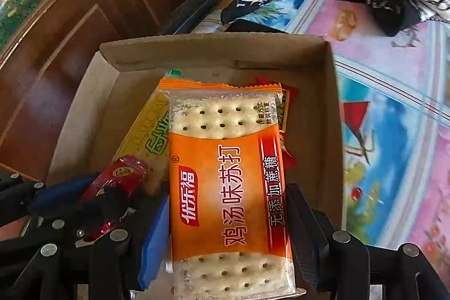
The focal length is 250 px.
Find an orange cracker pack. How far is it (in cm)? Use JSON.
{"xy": [230, 238], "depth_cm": 10.0}
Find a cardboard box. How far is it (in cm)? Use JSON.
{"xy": [87, 142], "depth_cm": 20.0}
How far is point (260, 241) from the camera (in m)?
0.099
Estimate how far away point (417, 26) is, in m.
0.200
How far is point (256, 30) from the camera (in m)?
0.228
